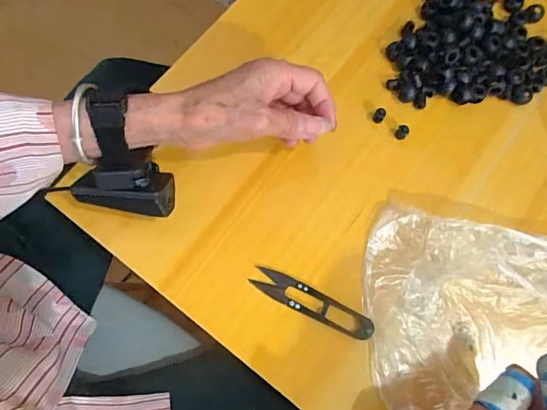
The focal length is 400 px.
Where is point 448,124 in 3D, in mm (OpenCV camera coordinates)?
(163, -75, 373)

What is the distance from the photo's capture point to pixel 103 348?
1.393ft

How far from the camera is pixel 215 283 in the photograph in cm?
33.2

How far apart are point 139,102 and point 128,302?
26.7 cm

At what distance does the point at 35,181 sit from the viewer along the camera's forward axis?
29.0cm

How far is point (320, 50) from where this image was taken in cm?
39.7

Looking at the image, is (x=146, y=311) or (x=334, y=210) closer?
(x=334, y=210)

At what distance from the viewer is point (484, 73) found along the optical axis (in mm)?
373

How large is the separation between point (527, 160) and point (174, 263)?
1.065 ft

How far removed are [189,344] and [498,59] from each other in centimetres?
42.3

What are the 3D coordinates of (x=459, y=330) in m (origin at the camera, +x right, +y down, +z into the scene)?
(0.147, 0.099, 0.318)

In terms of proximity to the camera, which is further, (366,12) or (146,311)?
(146,311)

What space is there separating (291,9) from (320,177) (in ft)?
0.592

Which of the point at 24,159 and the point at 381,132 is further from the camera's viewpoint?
the point at 381,132

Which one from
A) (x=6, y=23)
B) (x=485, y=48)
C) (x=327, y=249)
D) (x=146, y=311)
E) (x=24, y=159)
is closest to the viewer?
(x=24, y=159)

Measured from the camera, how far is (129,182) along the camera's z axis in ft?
0.934

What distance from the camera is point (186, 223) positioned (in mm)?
350

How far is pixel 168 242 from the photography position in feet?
1.125

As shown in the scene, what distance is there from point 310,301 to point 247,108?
159mm

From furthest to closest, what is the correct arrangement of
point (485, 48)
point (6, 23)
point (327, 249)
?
point (6, 23) > point (485, 48) > point (327, 249)

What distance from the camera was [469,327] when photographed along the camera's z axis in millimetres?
319

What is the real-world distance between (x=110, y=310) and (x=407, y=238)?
32.6 cm

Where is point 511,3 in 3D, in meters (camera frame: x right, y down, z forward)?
(0.241, -0.203, 0.405)
